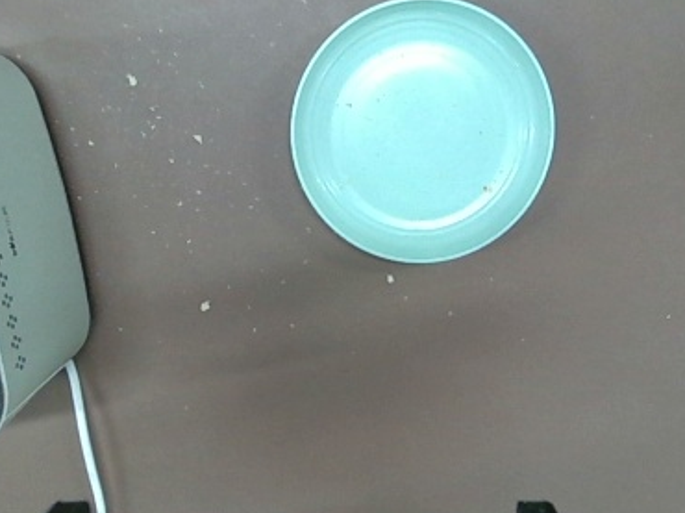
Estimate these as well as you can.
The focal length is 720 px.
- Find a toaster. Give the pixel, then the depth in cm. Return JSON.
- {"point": [13, 256], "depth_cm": 45}
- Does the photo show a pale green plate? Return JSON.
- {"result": true}
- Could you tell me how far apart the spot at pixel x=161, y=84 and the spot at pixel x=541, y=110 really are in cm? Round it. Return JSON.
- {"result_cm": 29}
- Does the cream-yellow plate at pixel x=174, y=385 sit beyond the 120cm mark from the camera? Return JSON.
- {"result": null}
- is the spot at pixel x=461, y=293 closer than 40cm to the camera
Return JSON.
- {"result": false}
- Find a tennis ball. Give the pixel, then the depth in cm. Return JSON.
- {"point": null, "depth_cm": null}
